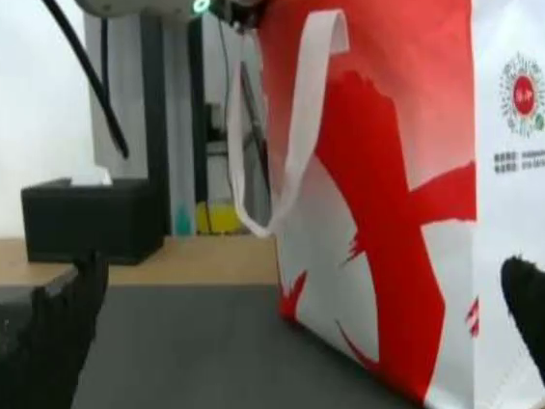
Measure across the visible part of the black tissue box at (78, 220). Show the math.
Real size ≈ 23.0 cm
Endpoints: (24, 220), (165, 222)
Size in the image = √((165 − 24)² + (222 − 220)²) = 141 px
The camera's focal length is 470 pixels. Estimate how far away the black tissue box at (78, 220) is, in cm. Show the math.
Distance = focal length × real size / size in the image = 470 × 23.0 / 141 = 76.7 cm
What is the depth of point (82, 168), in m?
0.929
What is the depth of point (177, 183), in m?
1.130
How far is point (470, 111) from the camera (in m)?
0.323
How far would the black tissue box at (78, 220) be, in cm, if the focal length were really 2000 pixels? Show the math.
Distance = focal length × real size / size in the image = 2000 × 23.0 / 141 = 326.2 cm
